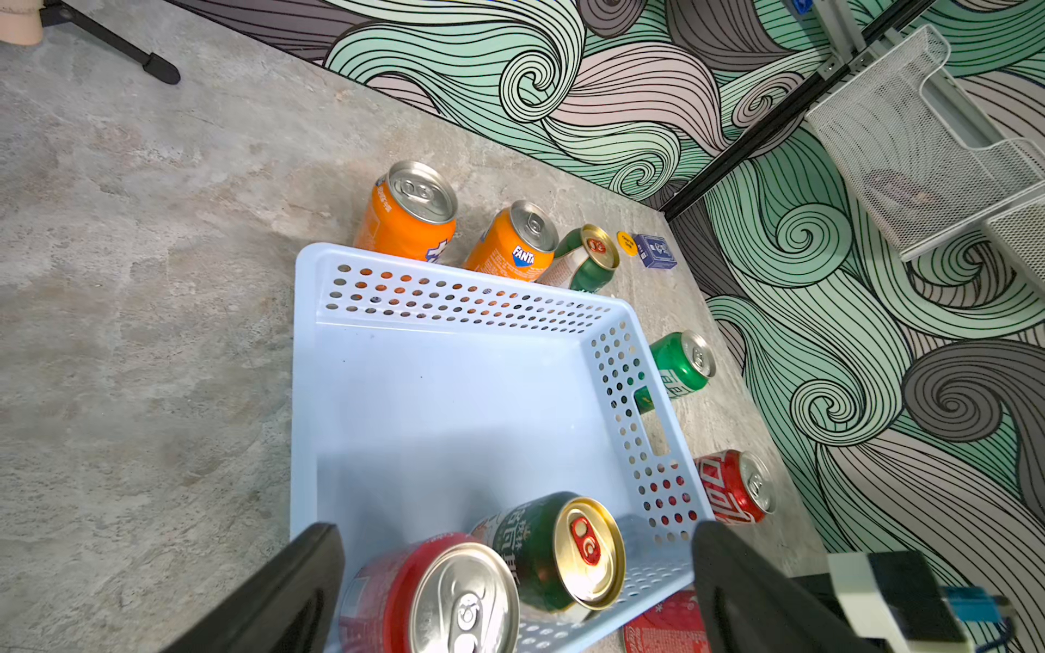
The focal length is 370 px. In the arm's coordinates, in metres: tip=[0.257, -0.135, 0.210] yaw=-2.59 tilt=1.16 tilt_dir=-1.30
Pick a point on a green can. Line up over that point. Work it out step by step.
Green can: at (582, 268)
Spot straight below the gripper: (388, 571)
Offset right in the picture ≈ 0.143 m
Offset up in the picture ≈ 0.249 m
Picture right, in the arm's axes = (cos(yaw), sin(yaw)) = (cos(-2.59), sin(-2.59)) = (-0.852, -0.524)
Picture up, in the arm's axes = (-sin(yaw), cos(yaw)) = (0.524, -0.852)
Move = offset right × picture right + offset up × picture up = 0.143 × (-0.852, -0.524) + 0.249 × (0.524, -0.852) = (0.009, -0.287) m
New position = tip + move = (0.257, -0.135) + (0.009, -0.287) = (0.266, -0.422) m
Length of the move = √(0.009² + (-0.287)²) = 0.287 m
Lined up to begin with (within 0.02 m)? 0.287 ≥ 0.02, so no
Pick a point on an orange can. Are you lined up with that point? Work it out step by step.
Orange can: at (408, 227)
Spot straight below the gripper: (388, 571)
Offset right in the picture ≈ -0.030 m (measured parallel to the ground, though from here the point appears right of the landing spot)
Offset up in the picture ≈ 0.194 m
Picture right, in the arm's axes = (cos(yaw), sin(yaw)) = (cos(-2.59), sin(-2.59)) = (-0.852, -0.524)
Picture up, in the arm's axes = (-sin(yaw), cos(yaw)) = (0.524, -0.852)
Move = offset right × picture right + offset up × picture up = -0.030 × (-0.852, -0.524) + 0.194 × (0.524, -0.852) = (0.127, -0.150) m
New position = tip + move = (0.257, -0.135) + (0.127, -0.150) = (0.384, -0.285) m
Length of the move = √(0.127² + (-0.150)²) = 0.197 m
Lined up (within 0.02 m)? 0.197 ≥ 0.02, so no
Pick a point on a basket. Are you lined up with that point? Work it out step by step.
Basket: at (469, 379)
Spot straight below the gripper: (388, 571)
Offset right in the picture ≈ 0.072 m
Offset up in the picture ≈ 0.154 m
Picture right, in the arm's axes = (cos(yaw), sin(yaw)) = (cos(-2.59), sin(-2.59)) = (-0.852, -0.524)
Picture up, in the arm's axes = (-sin(yaw), cos(yaw)) = (0.524, -0.852)
Move = offset right × picture right + offset up × picture up = 0.072 × (-0.852, -0.524) + 0.154 × (0.524, -0.852) = (0.019, -0.169) m
New position = tip + move = (0.257, -0.135) + (0.019, -0.169) = (0.276, -0.304) m
Length of the move = √(0.019² + (-0.169)²) = 0.170 m
Lined up (within 0.02 m)? 0.170 ≥ 0.02, so no
